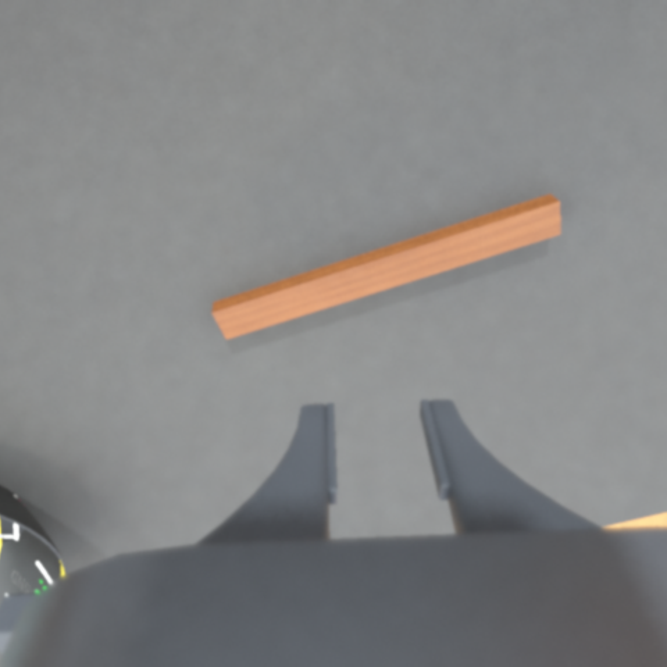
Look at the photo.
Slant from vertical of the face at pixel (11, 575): 42 deg
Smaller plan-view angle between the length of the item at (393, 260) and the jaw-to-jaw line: 15 deg
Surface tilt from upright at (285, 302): 90 deg
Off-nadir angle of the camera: 37 deg
